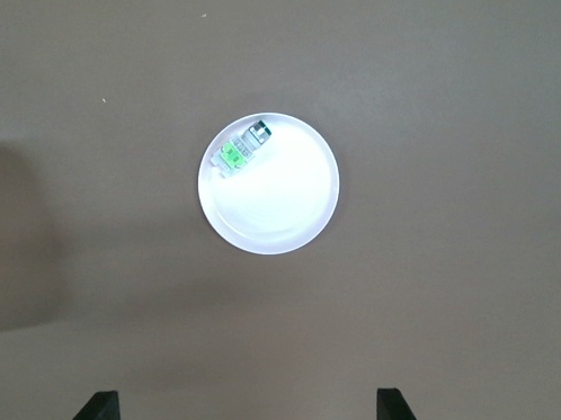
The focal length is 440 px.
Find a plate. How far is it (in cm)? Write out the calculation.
Position in the image: (270, 208)
Edges: (198, 183), (338, 183)
Apparent size = 338 - 198 = 140 px
True size ~ 18.4 cm
Depth = focal length * true size / apparent size = 440 * 18.4 / 140 = 57.8 cm
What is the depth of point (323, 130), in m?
0.575
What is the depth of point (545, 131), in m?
0.581
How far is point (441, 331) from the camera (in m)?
0.633
